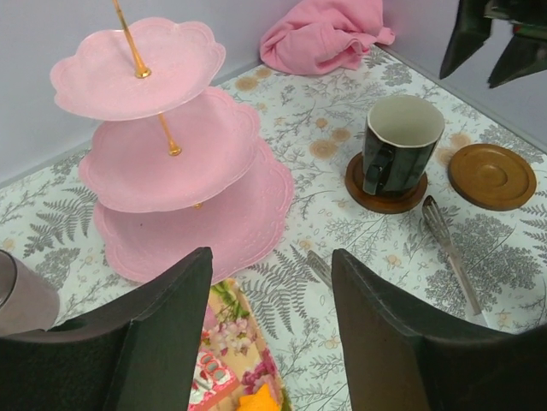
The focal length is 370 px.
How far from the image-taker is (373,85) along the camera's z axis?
2.050 ft

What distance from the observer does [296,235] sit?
0.47 m

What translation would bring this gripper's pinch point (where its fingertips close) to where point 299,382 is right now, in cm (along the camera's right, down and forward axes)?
(2.7, 16.0, 22.2)

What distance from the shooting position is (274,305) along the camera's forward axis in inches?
16.48

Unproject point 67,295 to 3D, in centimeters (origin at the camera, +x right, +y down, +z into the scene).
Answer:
(-24.8, 10.9, 44.1)

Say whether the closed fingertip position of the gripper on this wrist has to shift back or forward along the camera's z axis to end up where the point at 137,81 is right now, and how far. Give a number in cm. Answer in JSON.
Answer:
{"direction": "forward", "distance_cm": 18.4}

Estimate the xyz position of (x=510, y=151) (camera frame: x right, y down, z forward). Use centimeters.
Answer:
(33.3, -7.6, 50.8)

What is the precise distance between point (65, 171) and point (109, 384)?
580mm

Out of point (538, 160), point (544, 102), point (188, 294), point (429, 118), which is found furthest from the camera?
point (544, 102)

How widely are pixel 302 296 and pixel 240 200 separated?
0.16 m

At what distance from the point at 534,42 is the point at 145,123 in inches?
15.55

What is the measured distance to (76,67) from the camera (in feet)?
1.12

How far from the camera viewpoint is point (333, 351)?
0.39 metres

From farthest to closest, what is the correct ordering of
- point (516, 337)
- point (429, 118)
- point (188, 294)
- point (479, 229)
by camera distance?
point (479, 229) > point (429, 118) > point (188, 294) > point (516, 337)

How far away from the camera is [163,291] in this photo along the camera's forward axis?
0.10 metres

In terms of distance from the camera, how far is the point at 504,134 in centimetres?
54.4

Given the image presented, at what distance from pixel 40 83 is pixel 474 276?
24.23 inches

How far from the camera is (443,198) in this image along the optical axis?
0.49 m

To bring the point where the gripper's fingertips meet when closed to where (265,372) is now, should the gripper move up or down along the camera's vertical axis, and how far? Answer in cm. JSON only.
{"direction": "down", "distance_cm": 15.2}

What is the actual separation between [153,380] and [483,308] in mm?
419

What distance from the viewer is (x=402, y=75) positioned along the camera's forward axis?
2.078 ft

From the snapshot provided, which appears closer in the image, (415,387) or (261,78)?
(415,387)

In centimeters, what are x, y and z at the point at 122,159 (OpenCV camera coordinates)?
(-17.0, -5.2, 41.6)

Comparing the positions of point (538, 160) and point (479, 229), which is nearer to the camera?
point (479, 229)

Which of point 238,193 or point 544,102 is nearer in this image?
point 238,193

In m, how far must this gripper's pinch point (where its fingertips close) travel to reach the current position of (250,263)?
0.28

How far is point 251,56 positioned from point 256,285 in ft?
1.47
